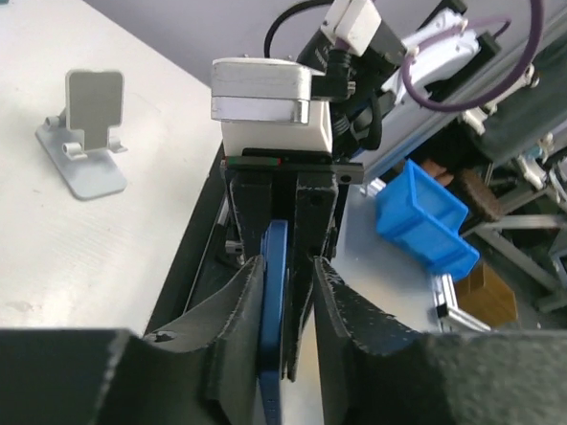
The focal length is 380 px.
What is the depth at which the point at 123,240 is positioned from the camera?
0.449m

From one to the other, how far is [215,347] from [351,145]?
0.912 ft

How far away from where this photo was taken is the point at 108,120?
1.442 ft

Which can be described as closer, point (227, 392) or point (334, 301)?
point (227, 392)

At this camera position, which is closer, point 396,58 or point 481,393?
point 481,393

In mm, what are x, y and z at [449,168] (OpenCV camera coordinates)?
(1017, -266, 2273)

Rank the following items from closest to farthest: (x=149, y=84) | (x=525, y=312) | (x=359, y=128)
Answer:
(x=359, y=128) → (x=149, y=84) → (x=525, y=312)

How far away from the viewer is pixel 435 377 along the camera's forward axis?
0.032m

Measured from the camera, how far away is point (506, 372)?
0.101 feet

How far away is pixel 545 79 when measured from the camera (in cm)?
174.3

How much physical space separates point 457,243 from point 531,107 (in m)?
1.492

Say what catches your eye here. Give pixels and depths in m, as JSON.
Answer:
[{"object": "tabletop", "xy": [41, 244], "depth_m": 0.392}, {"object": "phone stand", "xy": [84, 129], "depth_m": 0.423}]

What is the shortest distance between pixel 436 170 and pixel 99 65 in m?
2.043

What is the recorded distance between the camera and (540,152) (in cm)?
229.3

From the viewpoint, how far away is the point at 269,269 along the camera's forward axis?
0.477 ft

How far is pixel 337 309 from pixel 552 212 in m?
3.705

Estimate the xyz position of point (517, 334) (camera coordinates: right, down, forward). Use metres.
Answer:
(0.021, 0.011, 0.033)

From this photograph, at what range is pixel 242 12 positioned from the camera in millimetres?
663
